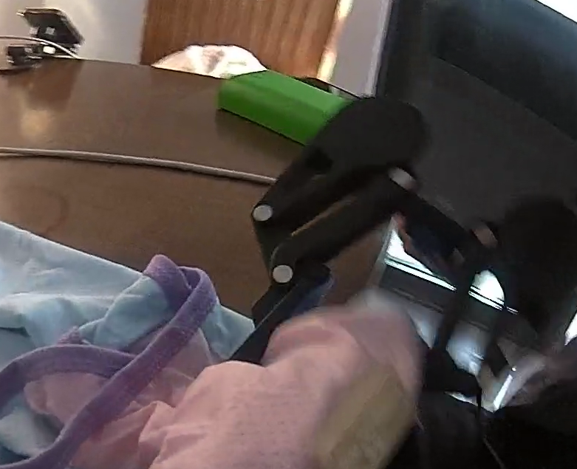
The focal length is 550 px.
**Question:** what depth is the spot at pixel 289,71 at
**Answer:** The camera is separated from the spot at pixel 289,71 by 37.8 in.

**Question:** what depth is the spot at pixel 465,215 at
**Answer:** The camera is separated from the spot at pixel 465,215 by 8.1 in.

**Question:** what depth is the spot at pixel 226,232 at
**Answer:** The camera is separated from the spot at pixel 226,232 by 12.2 in.

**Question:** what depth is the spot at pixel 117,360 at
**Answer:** The camera is separated from the spot at pixel 117,360 by 6.9 in.

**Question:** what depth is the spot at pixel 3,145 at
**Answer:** The camera is separated from the spot at pixel 3,145 by 15.1 in.

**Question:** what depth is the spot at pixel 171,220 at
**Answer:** The camera is separated from the spot at pixel 171,220 by 12.2 in.

